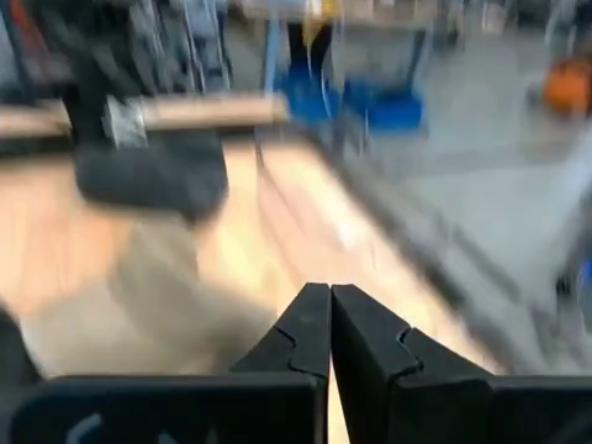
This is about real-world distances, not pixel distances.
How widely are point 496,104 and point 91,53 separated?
12.108 feet

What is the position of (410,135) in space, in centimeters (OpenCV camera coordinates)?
(78.6, -60.0, 277.8)

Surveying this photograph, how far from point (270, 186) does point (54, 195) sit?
0.978 feet

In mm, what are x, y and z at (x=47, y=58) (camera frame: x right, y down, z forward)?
(-248, -163, 392)

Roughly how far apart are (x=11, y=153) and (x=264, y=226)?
38.3 centimetres

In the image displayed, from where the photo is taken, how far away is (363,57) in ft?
11.32

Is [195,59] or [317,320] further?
[195,59]

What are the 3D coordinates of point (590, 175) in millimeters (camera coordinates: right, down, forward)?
(1911, -301, 2614)

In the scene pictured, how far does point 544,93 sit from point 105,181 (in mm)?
3956

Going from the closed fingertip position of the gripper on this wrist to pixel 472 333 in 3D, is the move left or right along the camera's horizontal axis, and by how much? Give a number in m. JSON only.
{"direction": "right", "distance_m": 0.183}

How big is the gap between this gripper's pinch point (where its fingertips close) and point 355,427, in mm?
37

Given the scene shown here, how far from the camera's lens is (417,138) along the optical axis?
273.3 cm

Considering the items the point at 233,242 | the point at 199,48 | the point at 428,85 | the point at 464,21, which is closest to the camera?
the point at 233,242

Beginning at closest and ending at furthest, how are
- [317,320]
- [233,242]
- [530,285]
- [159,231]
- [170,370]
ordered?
[317,320], [170,370], [159,231], [233,242], [530,285]

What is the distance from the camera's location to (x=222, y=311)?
1.110ft

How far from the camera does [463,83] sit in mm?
3745

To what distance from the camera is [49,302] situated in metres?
0.40

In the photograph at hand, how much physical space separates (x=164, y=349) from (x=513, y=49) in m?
5.00

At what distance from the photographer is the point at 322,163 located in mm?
678

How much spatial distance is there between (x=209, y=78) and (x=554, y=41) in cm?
345.5

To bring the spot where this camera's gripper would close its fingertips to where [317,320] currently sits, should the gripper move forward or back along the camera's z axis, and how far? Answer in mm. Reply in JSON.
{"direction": "back", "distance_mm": 30}

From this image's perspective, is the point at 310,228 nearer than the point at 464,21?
Yes

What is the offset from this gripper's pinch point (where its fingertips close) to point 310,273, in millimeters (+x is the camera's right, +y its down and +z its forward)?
(8, 42, 369)

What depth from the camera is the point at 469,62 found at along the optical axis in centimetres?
406.3

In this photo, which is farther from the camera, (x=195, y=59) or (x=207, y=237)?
(x=195, y=59)

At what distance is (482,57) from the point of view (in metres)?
4.20

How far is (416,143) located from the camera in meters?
2.68
